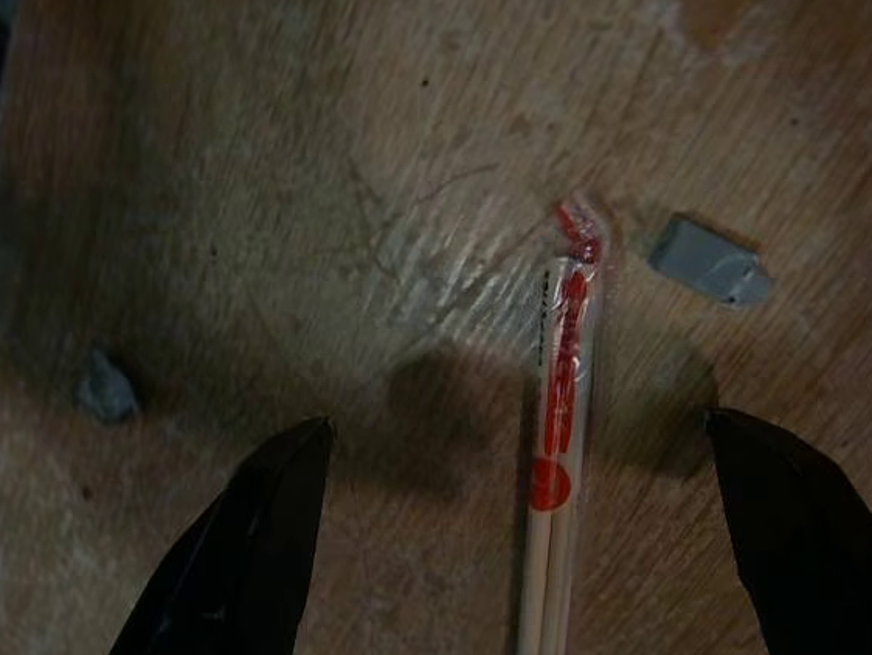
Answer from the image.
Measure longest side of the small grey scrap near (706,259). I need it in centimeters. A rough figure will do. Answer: 2
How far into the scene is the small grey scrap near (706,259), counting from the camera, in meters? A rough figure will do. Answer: 0.10
